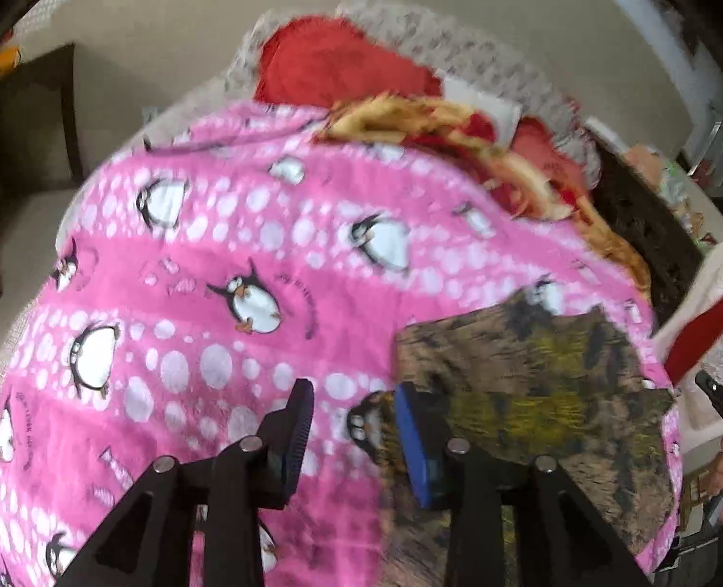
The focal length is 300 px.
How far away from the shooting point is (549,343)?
23.3cm

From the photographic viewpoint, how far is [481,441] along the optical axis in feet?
0.529

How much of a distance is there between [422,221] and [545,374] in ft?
0.571

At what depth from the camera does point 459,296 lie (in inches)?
9.32

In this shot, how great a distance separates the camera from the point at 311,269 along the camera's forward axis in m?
0.205

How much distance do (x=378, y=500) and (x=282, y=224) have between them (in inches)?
7.73

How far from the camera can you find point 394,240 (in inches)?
9.04

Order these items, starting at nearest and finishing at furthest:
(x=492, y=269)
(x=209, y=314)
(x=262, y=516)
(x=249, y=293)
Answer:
(x=262, y=516) < (x=209, y=314) < (x=249, y=293) < (x=492, y=269)

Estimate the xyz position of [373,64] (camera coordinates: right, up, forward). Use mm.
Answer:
(31, 522, 523)

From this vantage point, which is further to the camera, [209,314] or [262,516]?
[209,314]

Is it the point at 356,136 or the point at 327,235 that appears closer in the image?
the point at 327,235

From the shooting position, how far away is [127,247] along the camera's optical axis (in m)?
0.173

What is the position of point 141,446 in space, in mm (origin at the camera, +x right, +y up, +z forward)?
(-109, -74, 101)

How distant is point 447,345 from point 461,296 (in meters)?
0.057

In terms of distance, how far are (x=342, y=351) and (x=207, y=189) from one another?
6.53 inches

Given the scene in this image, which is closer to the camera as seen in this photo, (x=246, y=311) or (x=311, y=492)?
(x=311, y=492)

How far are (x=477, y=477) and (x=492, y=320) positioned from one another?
0.589 ft

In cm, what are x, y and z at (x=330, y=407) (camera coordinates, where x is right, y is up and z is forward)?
(-1.8, -6.5, 15.9)

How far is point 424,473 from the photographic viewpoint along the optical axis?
0.229ft

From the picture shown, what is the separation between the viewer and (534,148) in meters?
0.734

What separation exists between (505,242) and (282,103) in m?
0.541

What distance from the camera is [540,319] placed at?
24.0 cm

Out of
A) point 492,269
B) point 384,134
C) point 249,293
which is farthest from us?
point 384,134
